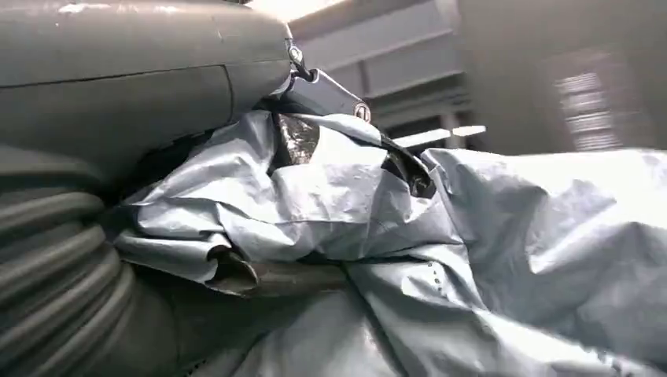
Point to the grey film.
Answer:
(503,236)

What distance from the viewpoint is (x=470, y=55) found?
0.27m
